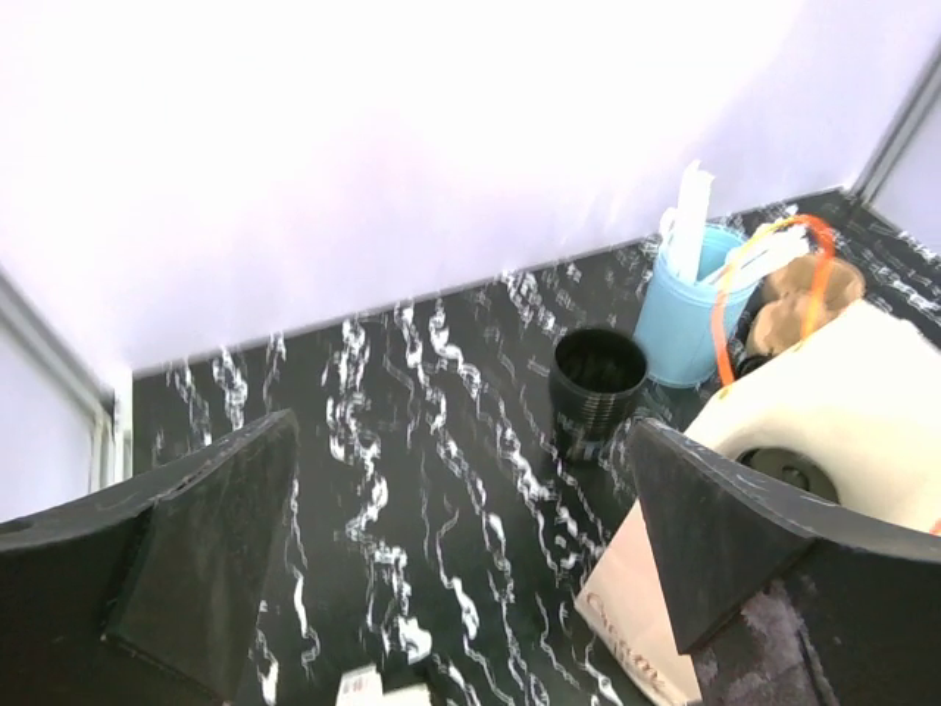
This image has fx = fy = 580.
Query: What advance is still needed to bring the fingertips level with the bag at (824,397)?
1. 183 millimetres
2. 23 millimetres
3. 47 millimetres
4. 92 millimetres
Result: 1
Query: By how much, and which way, is the bag at (824,397) off to the side of the gripper?
1. left: 275 millimetres
2. right: 275 millimetres
Result: 2
